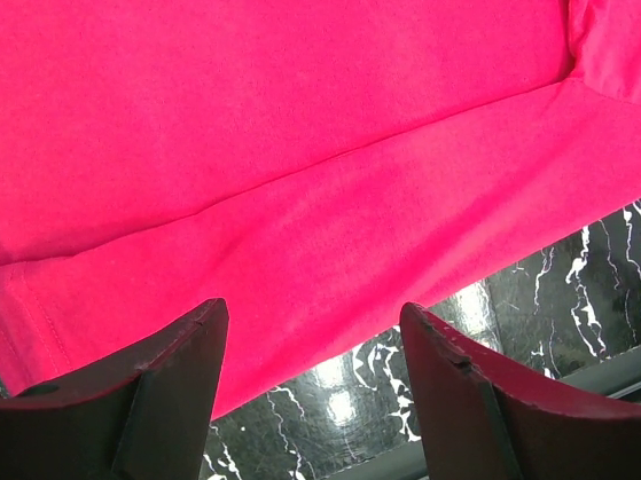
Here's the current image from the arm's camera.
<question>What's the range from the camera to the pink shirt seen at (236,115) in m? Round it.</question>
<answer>~0.27 m</answer>
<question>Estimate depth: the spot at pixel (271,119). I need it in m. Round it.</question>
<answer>~0.27 m</answer>
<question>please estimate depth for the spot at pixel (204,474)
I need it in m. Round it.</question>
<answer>~0.27 m</answer>
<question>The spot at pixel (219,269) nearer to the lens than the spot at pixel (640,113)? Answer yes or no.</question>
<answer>yes</answer>
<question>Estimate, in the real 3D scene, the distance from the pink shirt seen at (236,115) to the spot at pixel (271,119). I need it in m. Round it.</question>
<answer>~0.02 m</answer>
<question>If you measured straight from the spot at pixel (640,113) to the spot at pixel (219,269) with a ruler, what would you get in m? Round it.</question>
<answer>~0.32 m</answer>
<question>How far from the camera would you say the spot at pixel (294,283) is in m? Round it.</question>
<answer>~0.27 m</answer>
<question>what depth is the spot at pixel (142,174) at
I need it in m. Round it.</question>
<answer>~0.25 m</answer>
